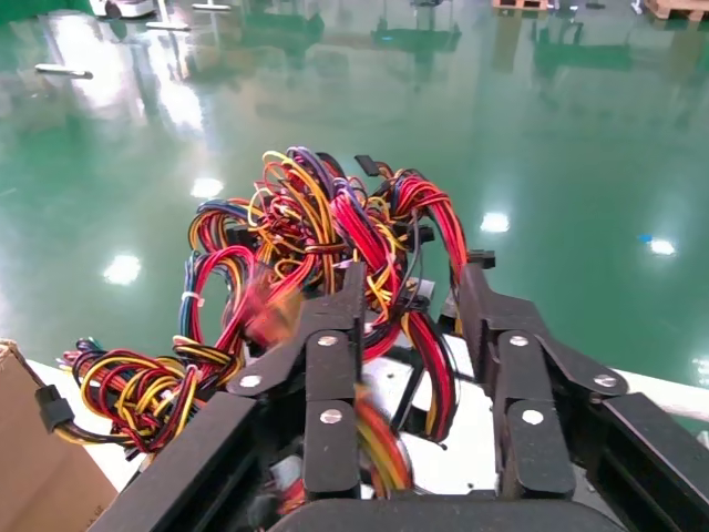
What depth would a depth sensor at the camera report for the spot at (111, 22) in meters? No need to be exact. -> 5.4
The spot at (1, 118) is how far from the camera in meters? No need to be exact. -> 3.4
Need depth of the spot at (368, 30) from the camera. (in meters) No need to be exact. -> 5.0
